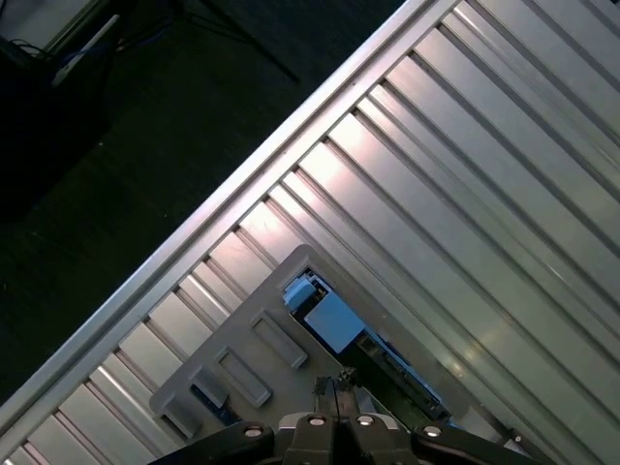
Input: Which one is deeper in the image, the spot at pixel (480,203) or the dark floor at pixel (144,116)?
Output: the dark floor at pixel (144,116)
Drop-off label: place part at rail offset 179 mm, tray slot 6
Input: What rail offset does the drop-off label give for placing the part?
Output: 179 mm
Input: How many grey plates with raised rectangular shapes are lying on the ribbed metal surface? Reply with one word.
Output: One
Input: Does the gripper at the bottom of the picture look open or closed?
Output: It looks closed
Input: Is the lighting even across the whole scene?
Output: No, bright glare and dark shadows
